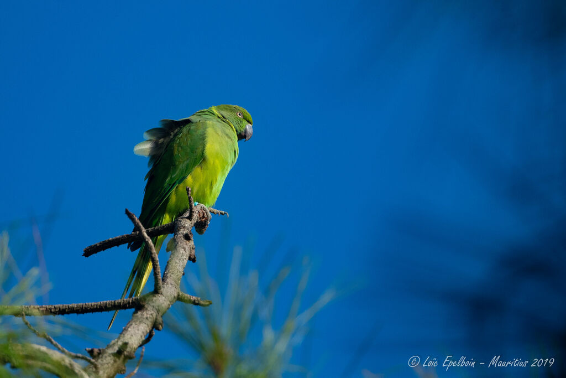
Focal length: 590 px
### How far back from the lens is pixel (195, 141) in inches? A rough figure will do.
33 in.

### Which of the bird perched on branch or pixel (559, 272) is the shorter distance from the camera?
Pixel (559, 272).

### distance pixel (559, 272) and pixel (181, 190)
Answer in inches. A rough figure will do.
22 in.

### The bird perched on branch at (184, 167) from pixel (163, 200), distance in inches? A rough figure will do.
2 in.

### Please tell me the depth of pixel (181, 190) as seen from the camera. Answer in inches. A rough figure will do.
32 in.

